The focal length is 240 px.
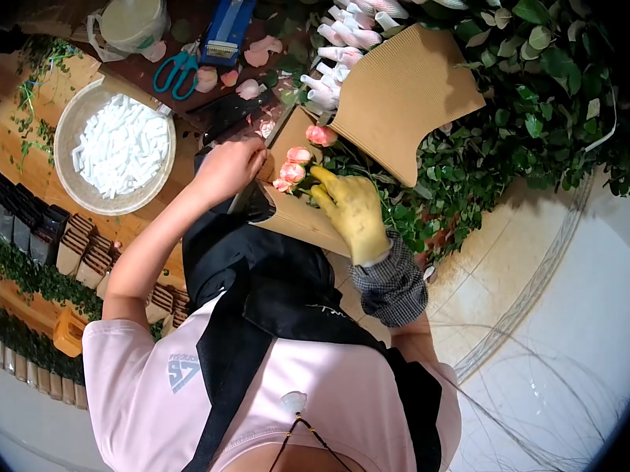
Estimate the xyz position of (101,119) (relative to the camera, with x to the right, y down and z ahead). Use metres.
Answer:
(-0.872, -0.489, 0.612)

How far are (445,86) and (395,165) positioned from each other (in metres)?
0.173

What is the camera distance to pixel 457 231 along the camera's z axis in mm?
916

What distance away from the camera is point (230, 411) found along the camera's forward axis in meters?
0.134

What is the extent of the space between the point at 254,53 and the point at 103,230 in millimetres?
1396

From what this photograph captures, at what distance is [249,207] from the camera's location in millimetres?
497

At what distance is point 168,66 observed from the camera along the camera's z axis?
278 mm

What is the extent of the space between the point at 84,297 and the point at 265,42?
1.723 metres

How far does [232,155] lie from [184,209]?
0.099 meters

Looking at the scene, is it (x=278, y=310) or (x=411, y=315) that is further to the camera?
(x=411, y=315)

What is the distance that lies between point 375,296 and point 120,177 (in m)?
1.064

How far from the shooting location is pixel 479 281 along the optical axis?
917 millimetres

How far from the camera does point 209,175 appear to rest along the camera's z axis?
299 millimetres

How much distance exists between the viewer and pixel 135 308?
0.273 m

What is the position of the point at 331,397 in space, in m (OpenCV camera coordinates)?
(0.018, 0.147, 0.185)

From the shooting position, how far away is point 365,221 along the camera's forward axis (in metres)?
0.341

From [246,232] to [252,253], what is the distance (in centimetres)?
4.9

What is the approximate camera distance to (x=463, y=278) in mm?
969

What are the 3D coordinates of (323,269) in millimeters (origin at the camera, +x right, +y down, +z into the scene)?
(16, 64, 461)
